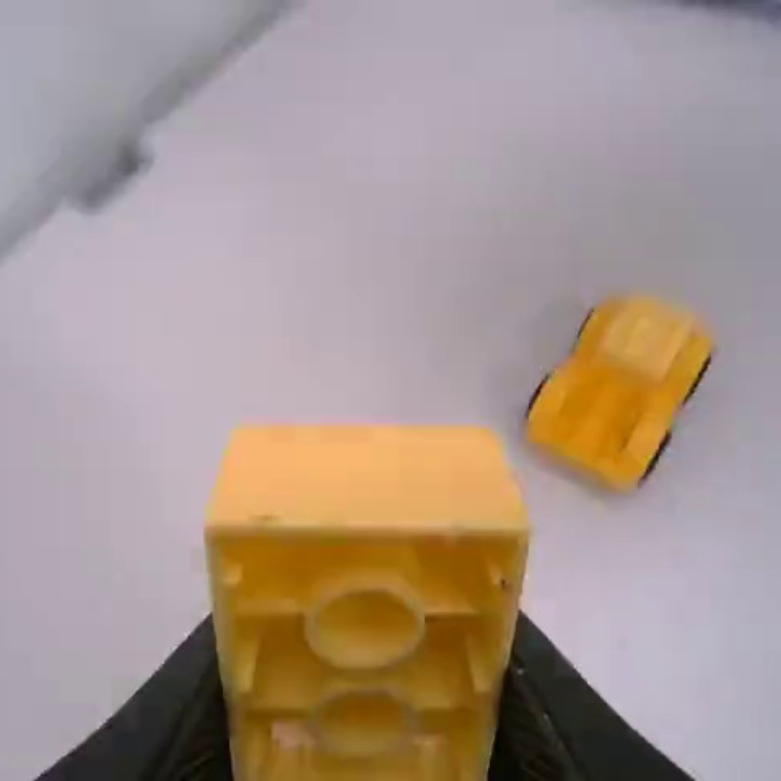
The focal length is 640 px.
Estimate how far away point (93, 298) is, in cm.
39.9
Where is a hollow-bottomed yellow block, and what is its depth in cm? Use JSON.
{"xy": [371, 479], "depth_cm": 7.3}
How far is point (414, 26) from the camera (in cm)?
50.4
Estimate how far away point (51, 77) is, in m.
0.423
